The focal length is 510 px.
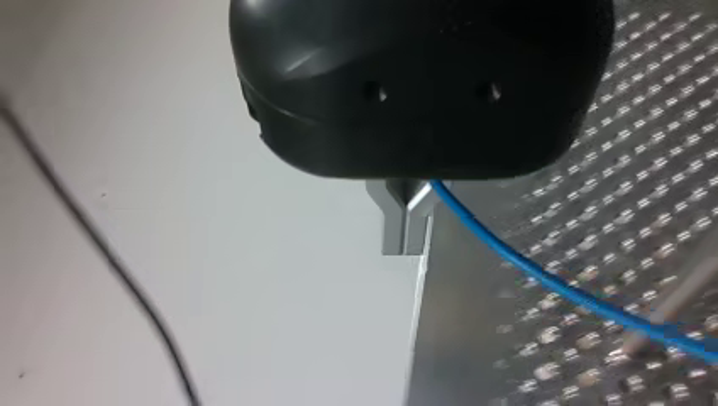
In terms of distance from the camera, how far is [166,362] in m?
0.318

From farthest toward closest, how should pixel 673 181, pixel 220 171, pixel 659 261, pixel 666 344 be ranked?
pixel 220 171 → pixel 673 181 → pixel 659 261 → pixel 666 344

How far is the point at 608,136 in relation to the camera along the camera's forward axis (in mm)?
337

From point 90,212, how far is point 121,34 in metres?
0.189

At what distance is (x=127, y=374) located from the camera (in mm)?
318

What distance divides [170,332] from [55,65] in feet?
0.994

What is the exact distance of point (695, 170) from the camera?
0.316 meters

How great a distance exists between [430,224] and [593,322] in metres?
0.109

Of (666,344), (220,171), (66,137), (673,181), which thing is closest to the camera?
(666,344)

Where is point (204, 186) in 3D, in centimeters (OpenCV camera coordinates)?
(-11.8, -2.4, 37.7)

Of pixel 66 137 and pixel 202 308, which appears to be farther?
pixel 66 137

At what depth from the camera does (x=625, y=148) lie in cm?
33.1

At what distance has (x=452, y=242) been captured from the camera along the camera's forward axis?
0.321 m

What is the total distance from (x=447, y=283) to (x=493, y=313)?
0.032 meters

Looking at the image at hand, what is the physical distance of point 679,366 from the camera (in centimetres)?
26.6

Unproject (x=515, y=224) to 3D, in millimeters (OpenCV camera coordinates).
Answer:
(94, 3, 319)

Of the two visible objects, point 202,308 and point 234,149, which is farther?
point 234,149

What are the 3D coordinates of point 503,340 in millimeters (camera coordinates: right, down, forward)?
(77, 68, 287)

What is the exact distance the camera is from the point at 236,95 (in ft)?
1.361

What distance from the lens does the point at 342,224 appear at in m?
0.342

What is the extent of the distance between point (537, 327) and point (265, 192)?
0.201 m

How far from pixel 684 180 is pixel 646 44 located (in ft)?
0.371

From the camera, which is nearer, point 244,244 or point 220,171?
point 244,244
